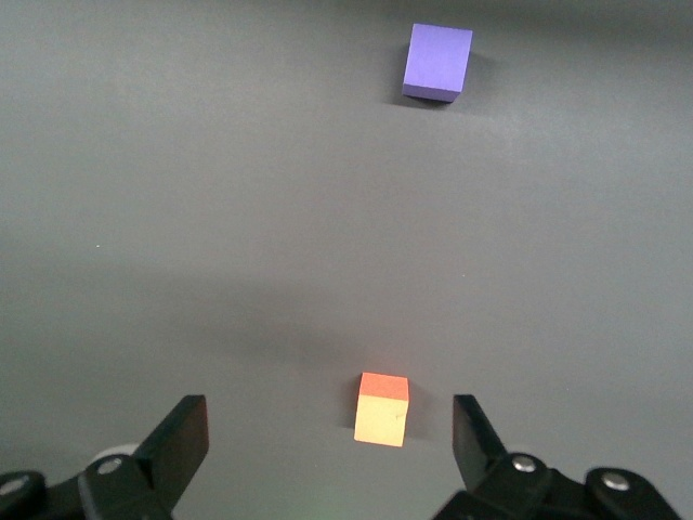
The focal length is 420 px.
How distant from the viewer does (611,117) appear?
47.3 centimetres

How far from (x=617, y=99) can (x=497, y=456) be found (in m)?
0.502

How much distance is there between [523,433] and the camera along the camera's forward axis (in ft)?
1.817

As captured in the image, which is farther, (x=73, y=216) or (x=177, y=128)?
(x=73, y=216)

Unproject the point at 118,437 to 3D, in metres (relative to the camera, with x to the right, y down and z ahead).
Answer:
(-0.346, 0.263, 0.622)

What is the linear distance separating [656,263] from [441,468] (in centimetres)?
38.0

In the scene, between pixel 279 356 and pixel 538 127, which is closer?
pixel 538 127

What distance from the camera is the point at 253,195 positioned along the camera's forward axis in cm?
53.3

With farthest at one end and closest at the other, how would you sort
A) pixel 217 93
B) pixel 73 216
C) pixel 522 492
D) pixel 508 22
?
1. pixel 73 216
2. pixel 217 93
3. pixel 508 22
4. pixel 522 492

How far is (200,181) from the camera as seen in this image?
53.7cm

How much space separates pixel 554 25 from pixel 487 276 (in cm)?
29.3

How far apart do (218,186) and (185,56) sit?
16.1cm

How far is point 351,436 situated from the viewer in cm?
58.1

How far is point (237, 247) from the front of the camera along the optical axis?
1.798 feet

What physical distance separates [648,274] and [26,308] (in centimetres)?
83.3

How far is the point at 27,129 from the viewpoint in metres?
0.549

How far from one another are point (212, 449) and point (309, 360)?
0.206 metres

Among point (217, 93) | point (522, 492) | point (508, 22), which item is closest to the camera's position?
point (522, 492)

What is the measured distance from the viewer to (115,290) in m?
0.579

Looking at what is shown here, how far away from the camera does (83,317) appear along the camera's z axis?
592mm

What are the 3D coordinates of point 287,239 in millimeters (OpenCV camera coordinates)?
(-79, -28, 539)

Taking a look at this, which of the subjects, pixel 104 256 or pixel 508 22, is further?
pixel 104 256

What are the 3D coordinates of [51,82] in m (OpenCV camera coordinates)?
(-0.384, -0.230, 0.534)
